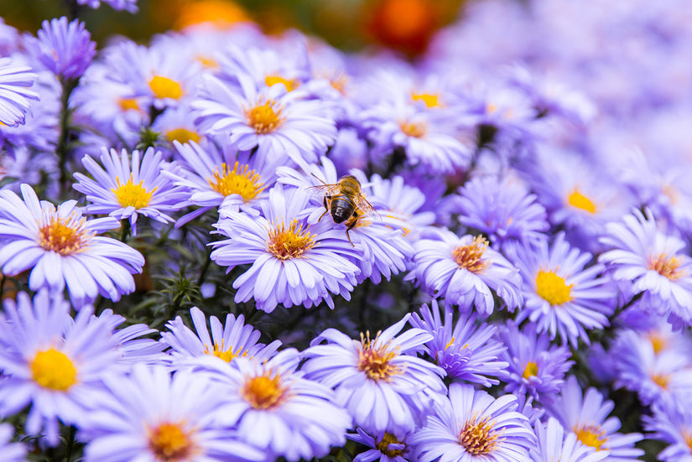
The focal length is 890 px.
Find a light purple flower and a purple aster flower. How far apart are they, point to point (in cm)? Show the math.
Light purple flower: pixel (377, 376), depth ≈ 17.4 cm
Purple aster flower: pixel (286, 254), depth ≈ 18.4 cm
Difference across the image ≈ 3.0 cm
Depth difference = 18.4 - 17.4 = 1.0 cm
Straight-line distance = sqrt(difference across the image^2 + depth difference^2) = sqrt(3.0^2 + 1.0^2) = 3.2 cm
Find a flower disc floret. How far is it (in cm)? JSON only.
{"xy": [236, 181], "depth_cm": 19.6}
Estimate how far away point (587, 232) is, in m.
0.242
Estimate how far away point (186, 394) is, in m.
0.157
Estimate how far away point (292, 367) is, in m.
0.172
